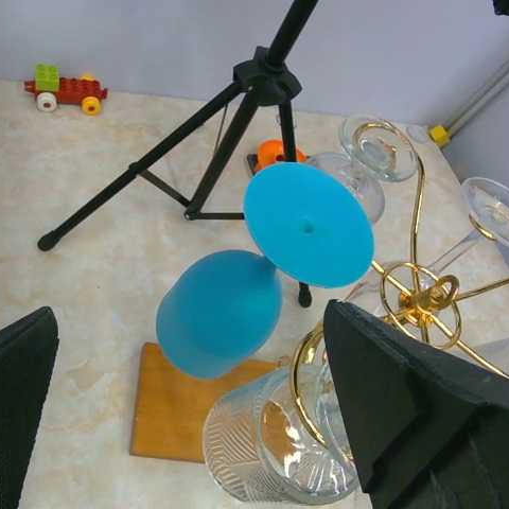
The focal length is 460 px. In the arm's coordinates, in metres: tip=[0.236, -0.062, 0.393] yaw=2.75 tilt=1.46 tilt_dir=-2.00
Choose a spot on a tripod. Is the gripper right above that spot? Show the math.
Tripod: at (265, 80)
Spot straight below the gripper: (82, 478)
Offset right in the picture ~ 0.099 m
Offset up in the picture ~ 0.303 m
Picture right, in the arm's axes = (cos(yaw), sin(yaw)) = (cos(2.75), sin(2.75)) = (-0.924, 0.382)
Picture up, in the arm's axes = (-sin(yaw), cos(yaw)) = (-0.382, -0.924)
Move = offset right * picture right + offset up * picture up = 0.099 * (-0.924, 0.382) + 0.303 * (-0.382, -0.924) = (-0.207, -0.242) m
Target = tip + move = (0.236, -0.062) + (-0.207, -0.242) = (0.029, -0.304) m
Length of the move = sqrt((-0.207)**2 + (-0.242)**2) = 0.318 m
Lined up (within 0.02 m)? 0.318 >= 0.02, so no
